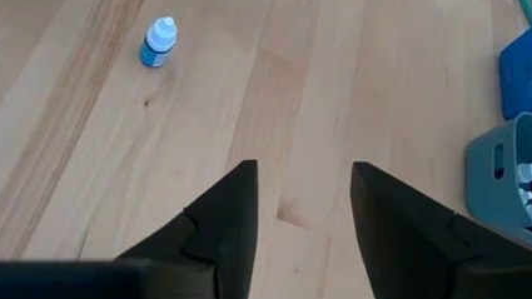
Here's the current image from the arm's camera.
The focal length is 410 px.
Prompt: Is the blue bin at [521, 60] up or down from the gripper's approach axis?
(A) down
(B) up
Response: (A)

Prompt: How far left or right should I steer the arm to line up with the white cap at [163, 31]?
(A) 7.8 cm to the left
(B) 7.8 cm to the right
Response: (A)

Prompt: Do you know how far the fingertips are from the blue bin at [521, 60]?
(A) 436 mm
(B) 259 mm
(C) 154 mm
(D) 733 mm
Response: (A)

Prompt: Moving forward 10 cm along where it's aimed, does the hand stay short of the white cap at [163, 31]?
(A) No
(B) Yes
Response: (B)

